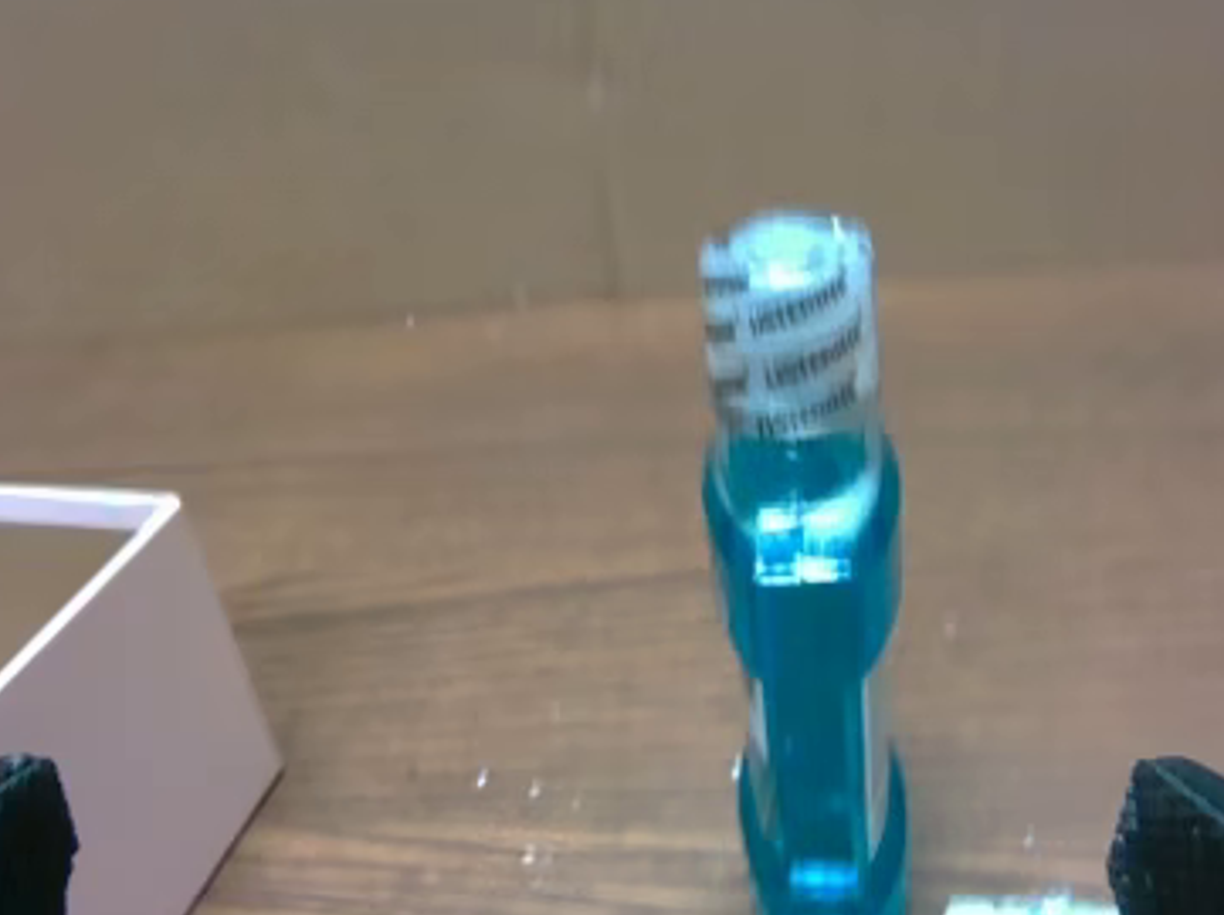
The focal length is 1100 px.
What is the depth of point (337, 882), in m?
0.30
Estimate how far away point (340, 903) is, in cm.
29.7
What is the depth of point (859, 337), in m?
0.19
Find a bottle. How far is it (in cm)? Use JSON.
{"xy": [801, 493], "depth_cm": 19.5}
